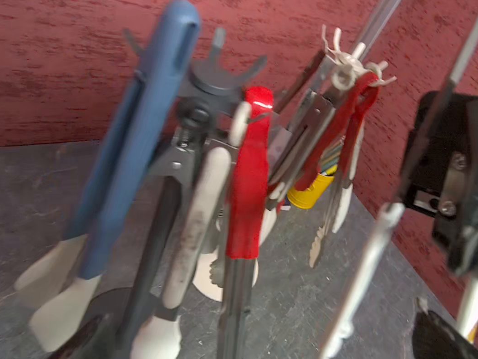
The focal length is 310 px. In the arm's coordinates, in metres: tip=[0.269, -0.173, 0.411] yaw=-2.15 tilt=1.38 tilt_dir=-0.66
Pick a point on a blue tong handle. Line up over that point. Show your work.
Blue tong handle: at (132, 136)
Spot straight below the gripper: below the image
Error right in the image: about -0.064 m
Error up in the image: about 0.086 m
Image right, in the arm's axes = (cos(yaw), sin(yaw)) = (cos(-2.15), sin(-2.15)) = (-0.547, -0.837)
Image up, in the arm's axes = (-sin(yaw), cos(yaw)) = (0.837, -0.547)
Move = error right * image right + error up * image up = -0.064 * (-0.547, -0.837) + 0.086 * (0.837, -0.547) = (0.107, 0.007) m
New position = tip + move = (0.269, -0.173) + (0.107, 0.007) = (0.376, -0.166) m
Distance to move = sqrt(0.107^2 + 0.007^2) = 0.107 m
Lined up to begin with (within 0.02 m)? 0.107 >= 0.02, so no
